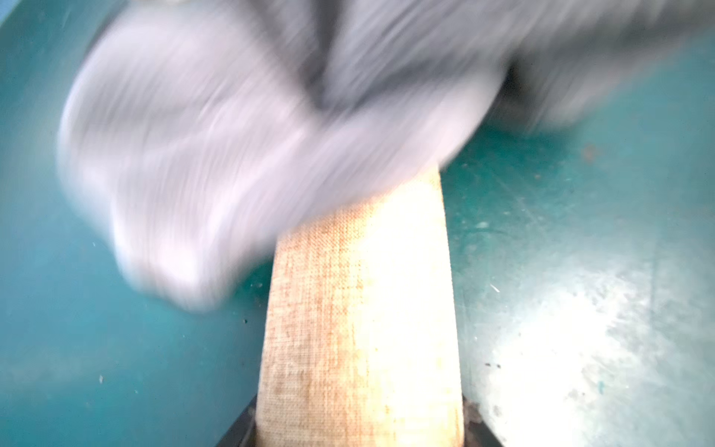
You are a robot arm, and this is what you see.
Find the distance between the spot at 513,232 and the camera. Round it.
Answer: 10 cm.
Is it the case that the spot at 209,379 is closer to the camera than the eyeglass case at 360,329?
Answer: No.
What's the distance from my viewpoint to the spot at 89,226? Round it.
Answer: 17 cm.
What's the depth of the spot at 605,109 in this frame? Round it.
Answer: 10 cm.
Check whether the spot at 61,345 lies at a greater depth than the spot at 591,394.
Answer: Yes.
